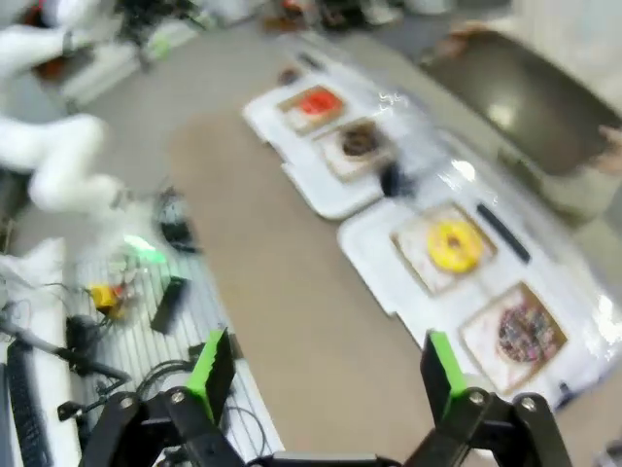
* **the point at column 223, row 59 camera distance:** 306.4 centimeters.
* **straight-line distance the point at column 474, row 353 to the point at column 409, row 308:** 12.9 centimeters.
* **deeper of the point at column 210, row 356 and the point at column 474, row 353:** The point at column 474, row 353.
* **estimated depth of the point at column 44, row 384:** 69.8 centimeters.
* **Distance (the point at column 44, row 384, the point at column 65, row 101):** 396.0 centimeters.
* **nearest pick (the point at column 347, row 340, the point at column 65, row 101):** The point at column 347, row 340.
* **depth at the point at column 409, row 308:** 54.9 centimeters.
